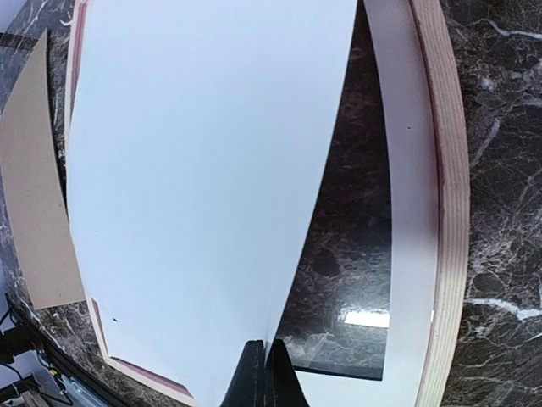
Prompt: How much further away from here is the surface at (96, 370) than the surface at (210, 119) in mm? Answer in JSON.
Response: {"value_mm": 148}

Prompt: Check: the surface at (41, 209) nearer than 170mm to camera? Answer in JSON.
Response: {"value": false}

Prompt: Quick one: depth of the surface at (137, 142) in mm? Answer in JSON.
Response: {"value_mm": 213}

